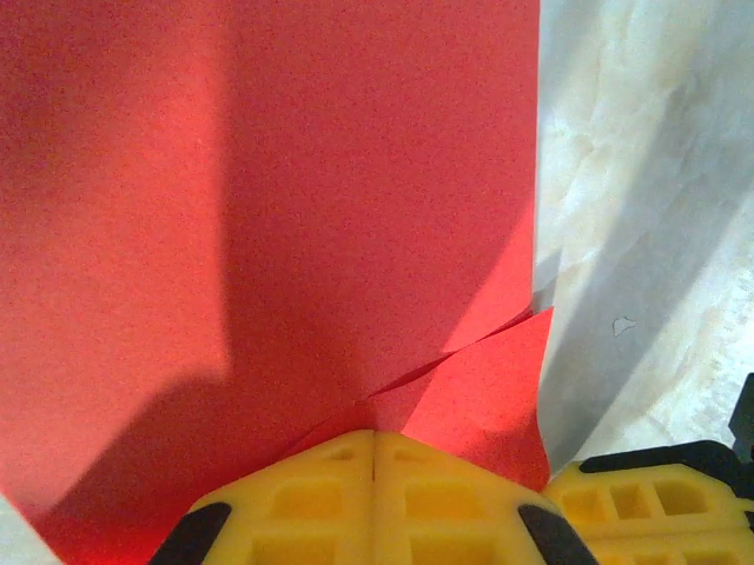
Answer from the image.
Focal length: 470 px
The gap between the jaw tips and the red paper seen at (265,205) is about 56 millimeters.
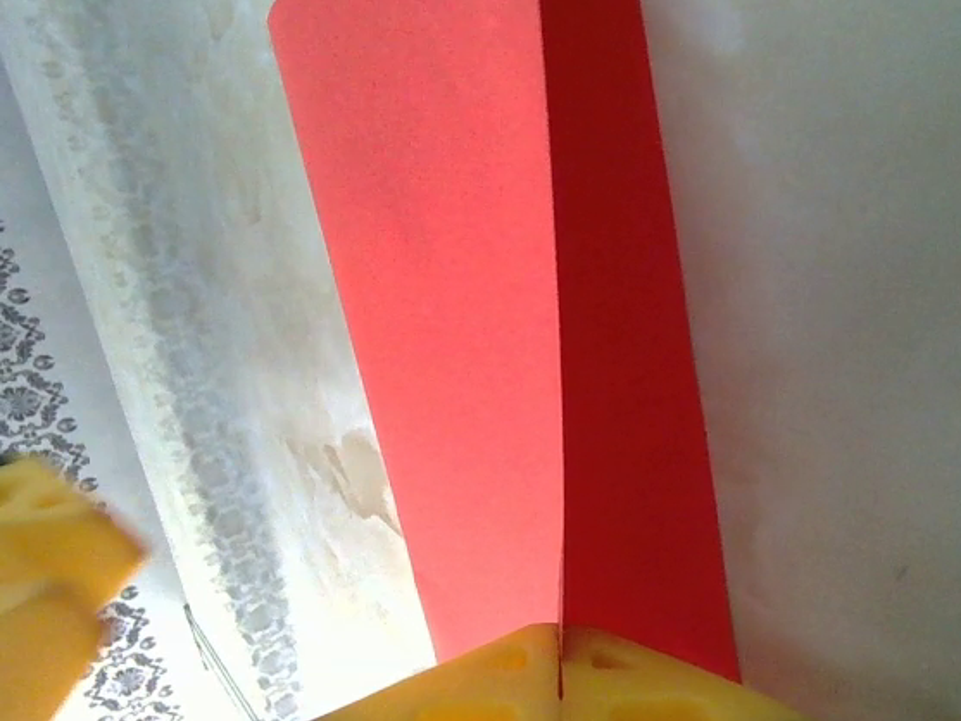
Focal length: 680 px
The gap between the jaw tips and the red paper seen at (477,128) is about 75 millimeters.
